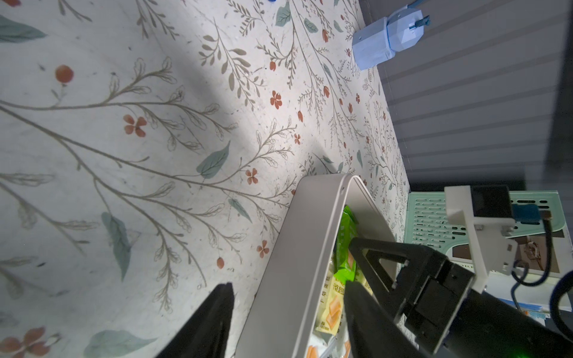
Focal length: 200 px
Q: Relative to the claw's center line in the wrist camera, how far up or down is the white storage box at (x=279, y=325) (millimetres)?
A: down by 71
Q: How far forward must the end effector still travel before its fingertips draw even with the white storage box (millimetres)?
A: 26
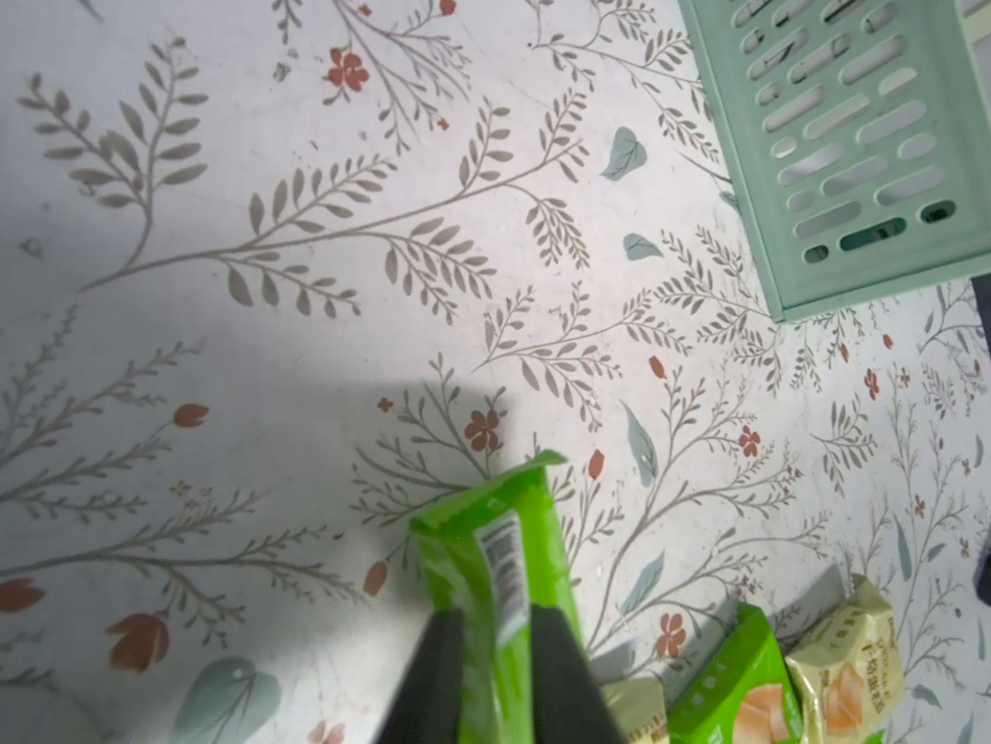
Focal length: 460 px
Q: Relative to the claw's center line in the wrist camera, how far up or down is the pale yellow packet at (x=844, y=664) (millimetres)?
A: down by 103
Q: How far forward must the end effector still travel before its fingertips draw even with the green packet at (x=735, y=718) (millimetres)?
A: 32
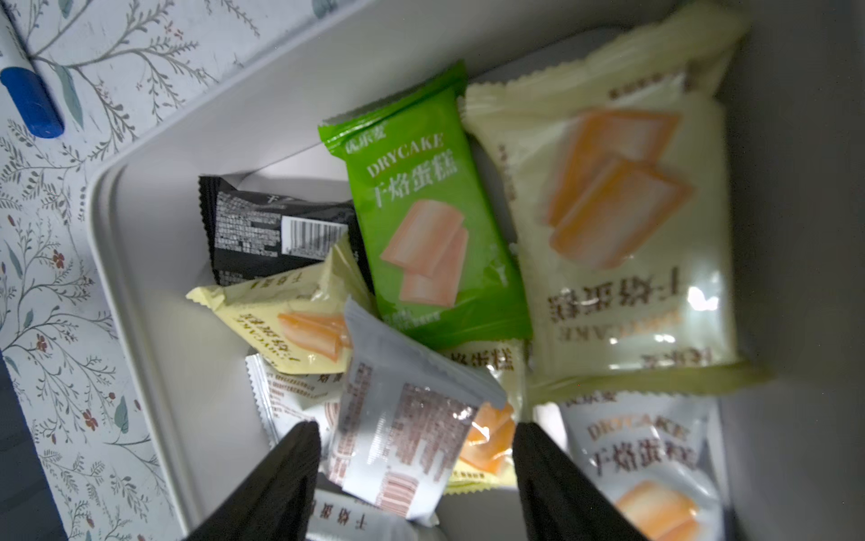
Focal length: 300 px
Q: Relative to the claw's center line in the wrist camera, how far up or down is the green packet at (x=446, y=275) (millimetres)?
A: up by 42
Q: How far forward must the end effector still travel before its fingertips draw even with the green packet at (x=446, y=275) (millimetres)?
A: 22
